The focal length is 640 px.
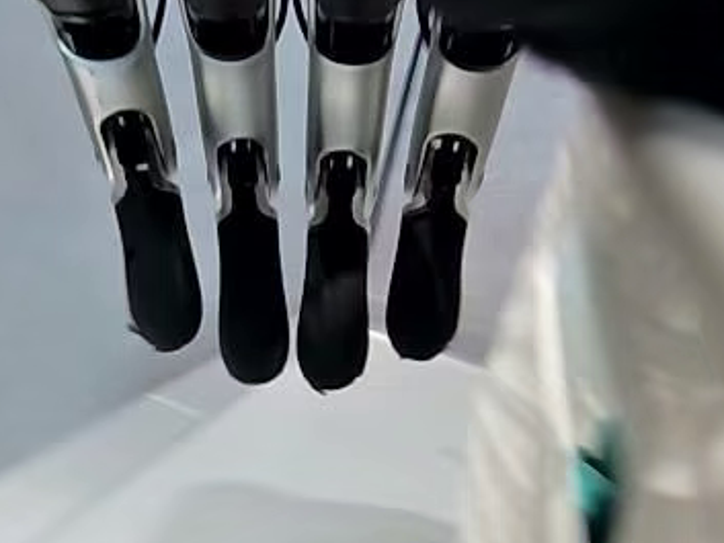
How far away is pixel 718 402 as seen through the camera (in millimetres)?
169

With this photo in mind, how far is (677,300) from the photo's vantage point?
0.573 ft

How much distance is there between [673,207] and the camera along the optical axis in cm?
8.7

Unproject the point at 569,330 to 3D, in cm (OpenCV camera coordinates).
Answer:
(6.4, 1.9, 20.3)

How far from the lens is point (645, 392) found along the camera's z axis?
195mm

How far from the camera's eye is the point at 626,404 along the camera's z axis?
20.2 centimetres

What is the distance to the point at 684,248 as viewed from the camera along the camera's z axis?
0.294 feet

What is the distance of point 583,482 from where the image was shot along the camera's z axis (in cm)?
19.0

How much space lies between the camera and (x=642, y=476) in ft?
0.601

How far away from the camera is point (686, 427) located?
0.177 m
